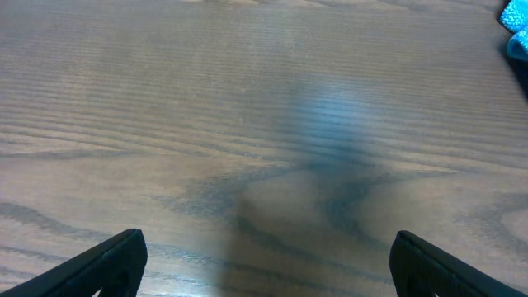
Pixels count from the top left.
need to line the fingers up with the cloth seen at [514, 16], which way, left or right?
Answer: Right.
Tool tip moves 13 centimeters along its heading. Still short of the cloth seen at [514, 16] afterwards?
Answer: Yes.
